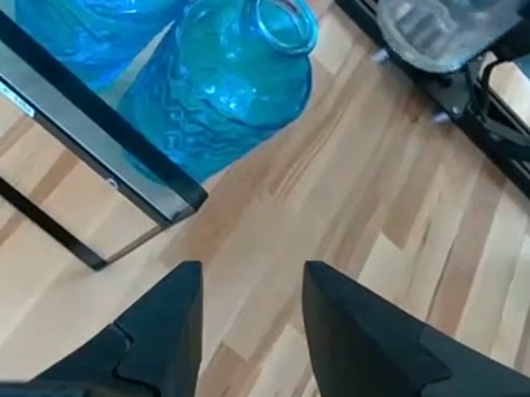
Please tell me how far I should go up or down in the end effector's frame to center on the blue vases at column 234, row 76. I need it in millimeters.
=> The TCP, moving up or down in gripper coordinates to center on the blue vases at column 234, row 76, needs to go 34 mm up.
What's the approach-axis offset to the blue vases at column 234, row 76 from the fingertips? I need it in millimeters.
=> Along the tool axis, the blue vases at column 234, row 76 sits beyond the tool tip by 93 mm.
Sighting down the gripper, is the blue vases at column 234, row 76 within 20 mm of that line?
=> no
